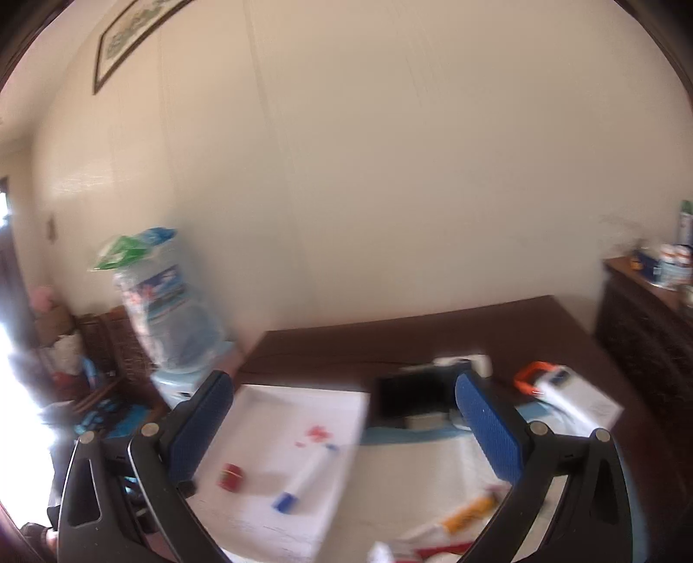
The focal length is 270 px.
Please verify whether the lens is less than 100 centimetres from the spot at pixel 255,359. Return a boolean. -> true
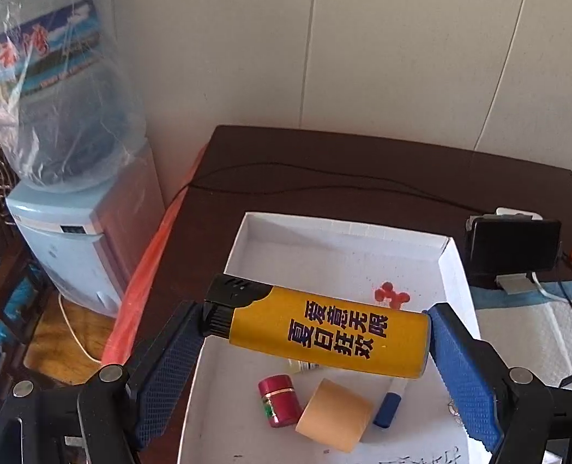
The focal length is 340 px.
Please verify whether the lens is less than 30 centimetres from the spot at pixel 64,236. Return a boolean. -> false
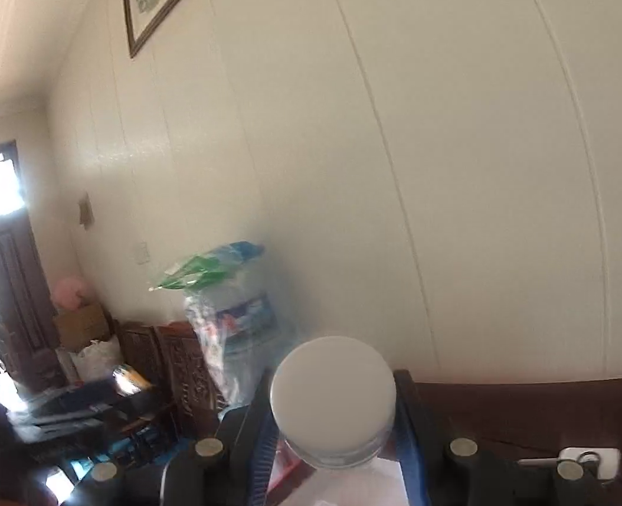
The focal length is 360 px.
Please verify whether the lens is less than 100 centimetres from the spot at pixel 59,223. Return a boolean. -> false
